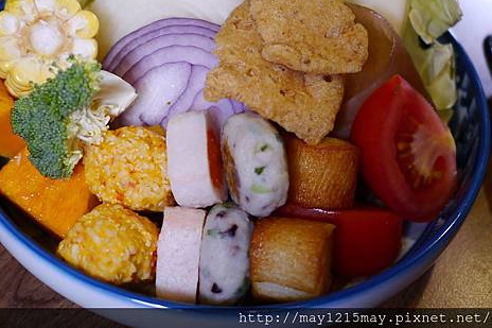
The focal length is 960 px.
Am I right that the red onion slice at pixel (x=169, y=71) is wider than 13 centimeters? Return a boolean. false
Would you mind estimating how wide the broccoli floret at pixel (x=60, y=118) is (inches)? Somewhere near 1.8 inches.
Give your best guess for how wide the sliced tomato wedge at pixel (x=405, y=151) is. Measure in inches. Maybe 1.5 inches.
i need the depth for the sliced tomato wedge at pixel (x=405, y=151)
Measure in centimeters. It's 37.9 centimeters away.
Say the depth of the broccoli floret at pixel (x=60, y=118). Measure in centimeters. 36.0 centimeters or so.
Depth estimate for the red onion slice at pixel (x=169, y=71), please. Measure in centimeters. I'd say 40.5 centimeters.
